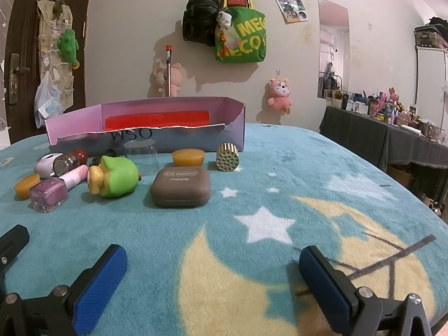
- Is the brown eye-shadow case at (181, 186) wider than 9 centimeters in width? (Y/N)
- N
- If the gold ribbed cylinder at (228, 156) marks the destination, how far should the brown eye-shadow case at (181, 186) travel left/right, up/down and forward/back as the camera sees it? Give it in cm.
- 4.0 centimeters to the right, 3.3 centimeters up and 6.2 centimeters forward
